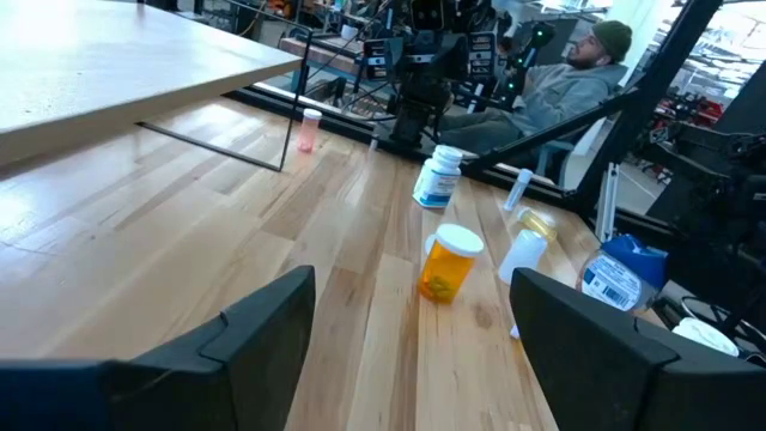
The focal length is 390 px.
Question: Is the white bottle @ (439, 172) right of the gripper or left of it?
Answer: right

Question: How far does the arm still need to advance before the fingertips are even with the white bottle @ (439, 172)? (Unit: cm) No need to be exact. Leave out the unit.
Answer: 43

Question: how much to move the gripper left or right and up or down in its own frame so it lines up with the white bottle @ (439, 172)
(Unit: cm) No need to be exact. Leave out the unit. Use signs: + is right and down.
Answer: [6, 7]

